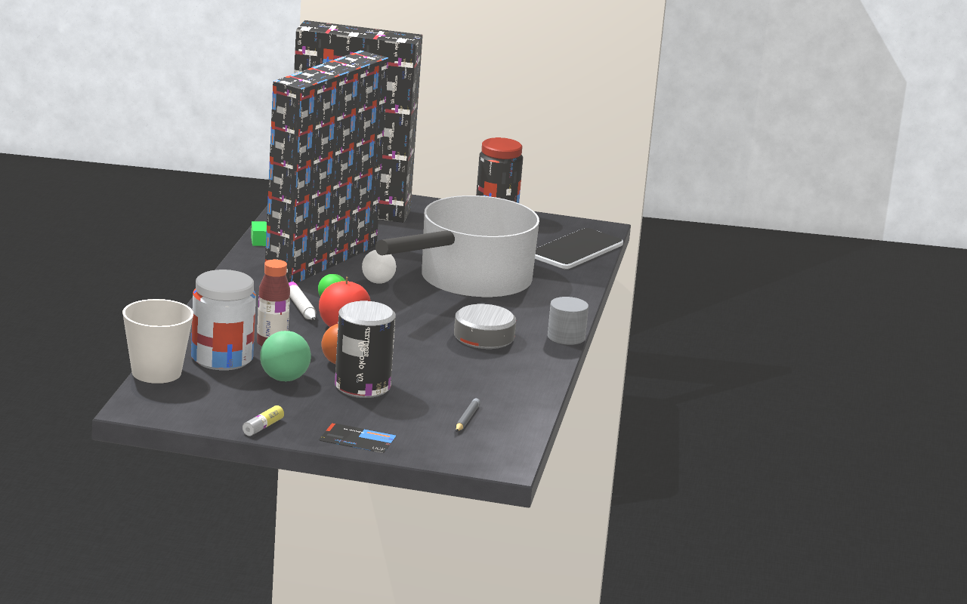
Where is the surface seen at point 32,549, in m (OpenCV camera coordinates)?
(-0.866, 0.475, 4.511)

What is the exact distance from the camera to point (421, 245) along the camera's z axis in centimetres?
331.9

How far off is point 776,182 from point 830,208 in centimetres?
16.5

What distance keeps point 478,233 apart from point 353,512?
2.479 feet

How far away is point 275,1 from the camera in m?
6.311

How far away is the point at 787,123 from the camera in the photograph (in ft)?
20.764

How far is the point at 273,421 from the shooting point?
9.740 feet

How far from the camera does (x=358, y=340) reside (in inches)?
119.44

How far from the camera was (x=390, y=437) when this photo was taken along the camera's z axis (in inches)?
116.76

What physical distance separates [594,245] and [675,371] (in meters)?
1.932

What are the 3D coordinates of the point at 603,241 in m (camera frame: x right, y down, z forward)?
(0.187, -0.094, 3.640)

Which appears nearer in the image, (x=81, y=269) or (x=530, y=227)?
(x=530, y=227)

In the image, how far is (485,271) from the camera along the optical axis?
11.156ft

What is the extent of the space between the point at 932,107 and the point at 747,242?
0.610 metres

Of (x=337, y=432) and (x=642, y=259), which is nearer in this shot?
(x=337, y=432)

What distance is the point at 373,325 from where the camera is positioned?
3.026 meters

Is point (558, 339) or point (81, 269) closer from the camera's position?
point (558, 339)
